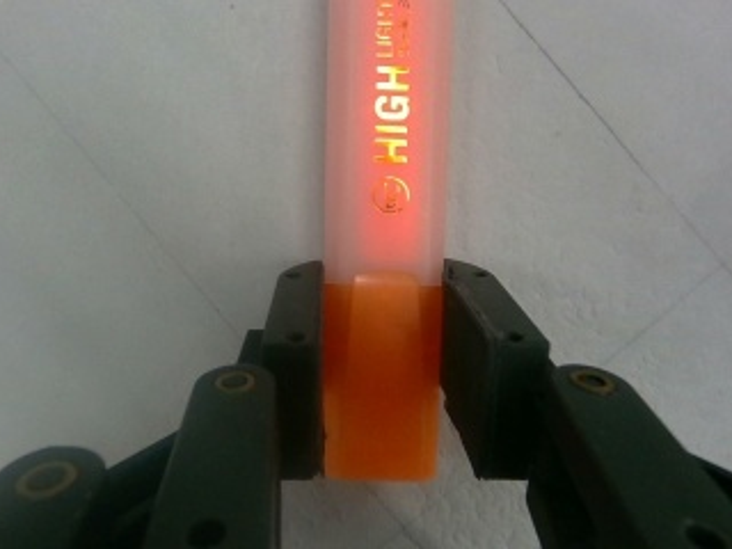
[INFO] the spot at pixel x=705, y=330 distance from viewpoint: 4.5 in
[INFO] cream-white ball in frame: N
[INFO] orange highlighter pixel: x=387, y=184
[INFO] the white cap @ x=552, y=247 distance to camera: no white cap in this image
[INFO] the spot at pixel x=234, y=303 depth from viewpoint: 4.3 in
